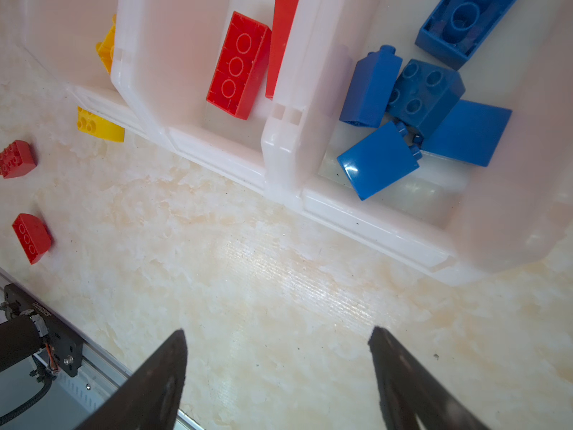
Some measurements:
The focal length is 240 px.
Comparing the spot at <70, 268> and the spot at <193, 24>, the smaller distance from the camera belongs to the spot at <193, 24>.
From the viewpoint of this photo, the spot at <300, 147> is thirteen centimetres away.
Looking through the camera, the spot at <442, 234> is about sixteen centimetres away.
The spot at <520, 311> is at a depth of seventeen centimetres.
